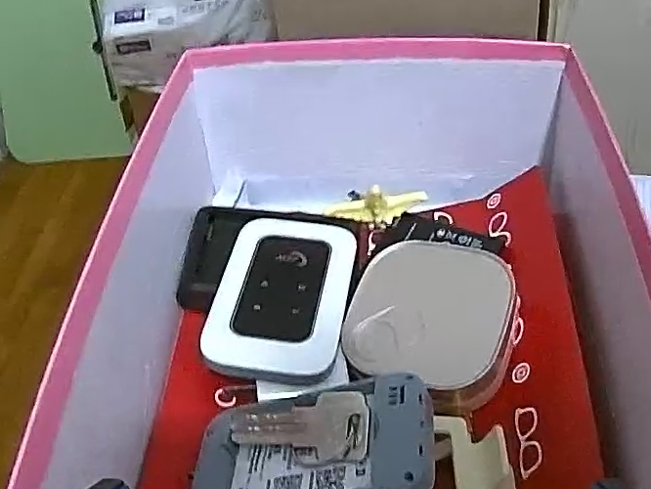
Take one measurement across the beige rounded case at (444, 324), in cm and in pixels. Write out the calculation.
Real size ≈ 7.6 cm
Endpoints: (354, 294), (511, 347)
Apparent size = √((511 - 354)² + (347 - 294)²) = 166 px
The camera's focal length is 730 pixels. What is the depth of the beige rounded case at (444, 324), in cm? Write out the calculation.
Distance = focal length × real size / apparent size = 730 × 7.6 / 166 = 33.4 cm
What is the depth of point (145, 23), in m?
1.27
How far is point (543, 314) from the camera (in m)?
0.32
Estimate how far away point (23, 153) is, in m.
1.73
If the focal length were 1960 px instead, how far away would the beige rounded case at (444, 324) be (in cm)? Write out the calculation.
Distance = focal length × real size / apparent size = 1960 × 7.6 / 166 = 89.7 cm
